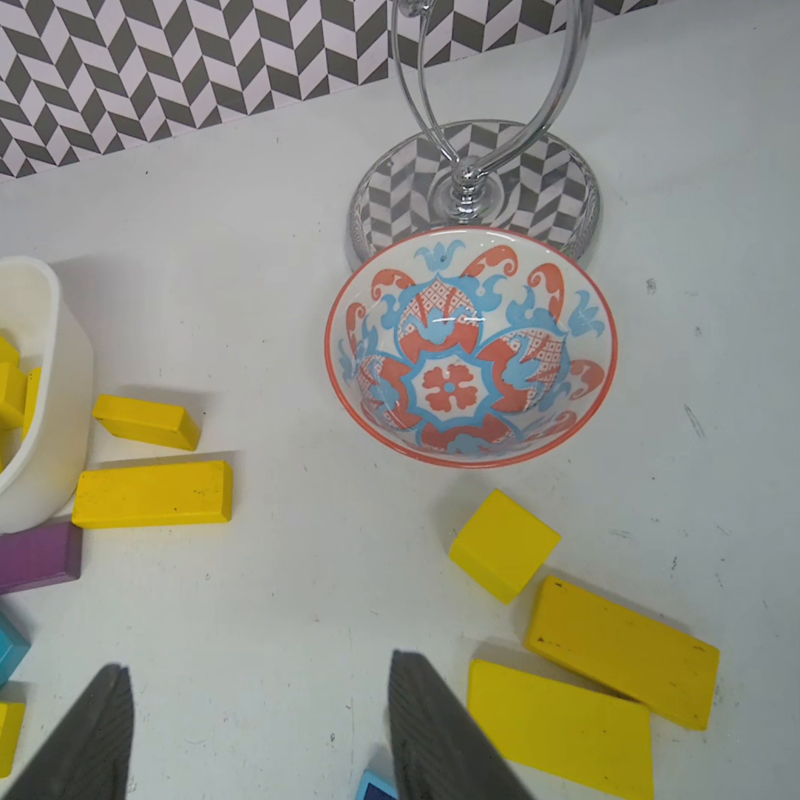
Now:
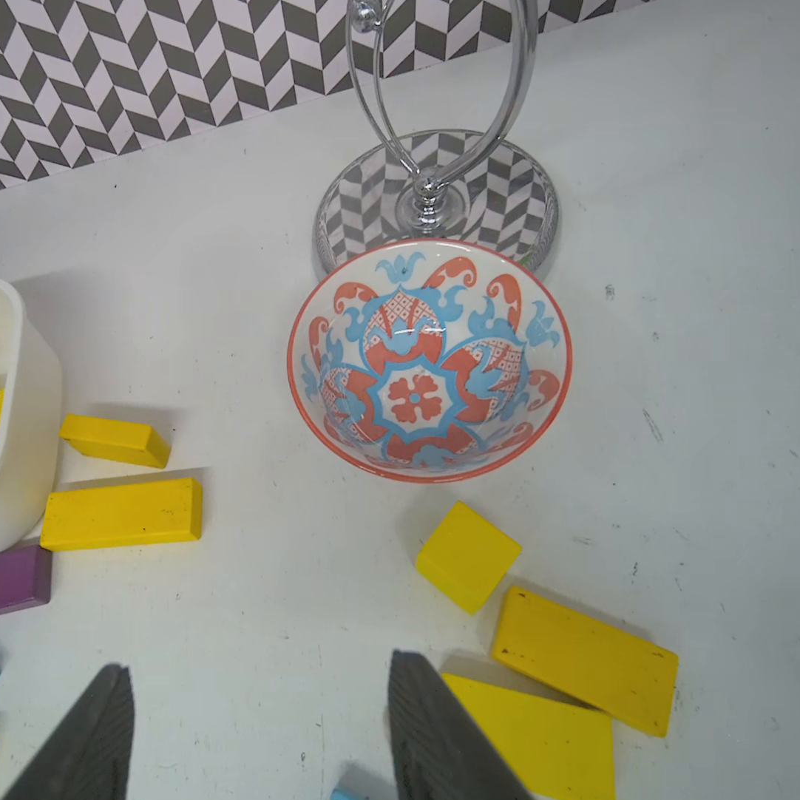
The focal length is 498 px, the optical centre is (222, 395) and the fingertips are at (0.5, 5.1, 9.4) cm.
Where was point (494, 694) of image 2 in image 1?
[528, 682]
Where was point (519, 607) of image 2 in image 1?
[555, 597]
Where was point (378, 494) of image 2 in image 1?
[411, 481]
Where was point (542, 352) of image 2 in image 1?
[585, 342]
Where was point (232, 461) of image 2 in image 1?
[264, 445]
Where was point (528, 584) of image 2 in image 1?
[564, 575]
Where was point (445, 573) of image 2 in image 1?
[480, 560]
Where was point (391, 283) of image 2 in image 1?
[429, 271]
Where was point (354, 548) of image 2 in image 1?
[386, 534]
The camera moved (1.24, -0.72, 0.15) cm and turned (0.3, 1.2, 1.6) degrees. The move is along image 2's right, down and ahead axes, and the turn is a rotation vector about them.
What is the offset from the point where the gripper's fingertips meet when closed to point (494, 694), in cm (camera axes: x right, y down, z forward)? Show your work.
Same point in image 1: (528, 682)
Lens distortion: small
Without the rotation = (528, 682) rotated by (-0.3, -1.2, -1.6) degrees = (522, 673)
Disparity in x = 522 - 494 = 28 px
Pixels from centre = 522 - 222 = 300 px
Depth = (focal length * move right - pixels from centre * move ahead) / disparity = (498 * 1.24 - 300 * 0.15) / 28 = (617.52 - 45) / 28 = 572.52 / 28 = 20.4 cm
Right of the camera ≈ 11.0 cm
Down from the camera ≈ 11.4 cm
Offset = (right, down, depth) - fingertips = (11.0, 11.4, 20.4) - (0.5, 5.1, 9.4) = (10.5, 6.3, 11.0) cm
Between the fingers? no
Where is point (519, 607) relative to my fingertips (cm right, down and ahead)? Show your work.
Same point in image 1: (555, 597)
Lens distortion: small
Without the rotation = (555, 597) rotated by (-0.3, -1.2, -1.6) degrees = (546, 588)
Disparity in x = 546 - 519 = 27 px
Pixels from centre = 546 - 222 = 324 px
Depth = (focal length * move right - pixels from centre * move ahead) / disparity = (498 * 1.24 - 324 * 0.15) / 27 = (617.52 - 48.6) / 27 = 568.92 / 27 = 21.1 cm
Right of the camera ≈ 12.5 cm
Down from the camera ≈ 8.4 cm
Offset = (right, down, depth) - fingertips = (12.5, 8.4, 21.1) - (0.5, 5.1, 9.4) = (12.0, 3.3, 11.7) cm
Between the fingers? no
